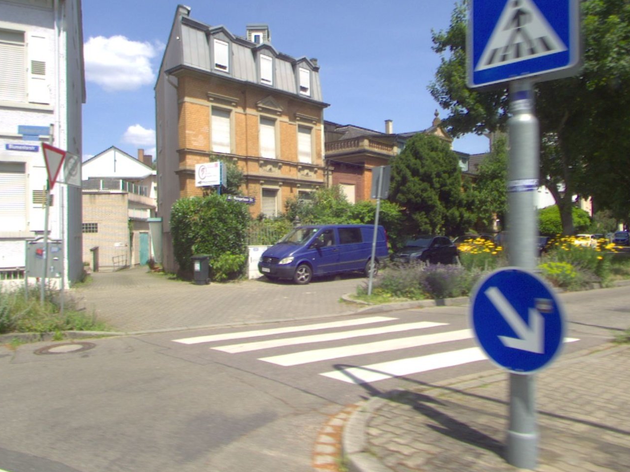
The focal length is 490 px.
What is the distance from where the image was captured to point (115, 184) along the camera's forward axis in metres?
43.8

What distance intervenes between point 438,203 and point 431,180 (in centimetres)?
121

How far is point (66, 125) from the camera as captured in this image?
14.1 metres

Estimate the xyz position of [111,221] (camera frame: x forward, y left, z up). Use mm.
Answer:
(37204, 15739, 1042)

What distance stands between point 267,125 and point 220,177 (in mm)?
6752

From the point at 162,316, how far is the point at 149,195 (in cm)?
4766

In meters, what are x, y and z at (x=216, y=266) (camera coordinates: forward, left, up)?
(15.90, 3.24, -0.96)

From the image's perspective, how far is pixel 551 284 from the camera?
112 inches

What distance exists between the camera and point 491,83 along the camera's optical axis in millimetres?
2895

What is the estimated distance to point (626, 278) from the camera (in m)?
15.5

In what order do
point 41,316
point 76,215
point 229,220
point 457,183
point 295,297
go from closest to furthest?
point 41,316, point 295,297, point 229,220, point 76,215, point 457,183

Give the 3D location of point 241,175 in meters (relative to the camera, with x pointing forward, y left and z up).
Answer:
(19.24, 2.91, 2.32)

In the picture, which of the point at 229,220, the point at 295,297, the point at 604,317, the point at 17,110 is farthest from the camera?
the point at 229,220

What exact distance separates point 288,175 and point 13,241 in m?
12.6

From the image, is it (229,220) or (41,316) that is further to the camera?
(229,220)

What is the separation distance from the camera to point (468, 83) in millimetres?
2794

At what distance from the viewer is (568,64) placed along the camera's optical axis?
261cm

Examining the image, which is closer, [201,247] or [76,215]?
[201,247]

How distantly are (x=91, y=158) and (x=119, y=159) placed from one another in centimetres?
370

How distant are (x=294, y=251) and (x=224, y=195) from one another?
16.2 ft

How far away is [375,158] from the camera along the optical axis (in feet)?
93.1

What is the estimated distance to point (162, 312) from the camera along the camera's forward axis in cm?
1005

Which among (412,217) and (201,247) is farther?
(412,217)
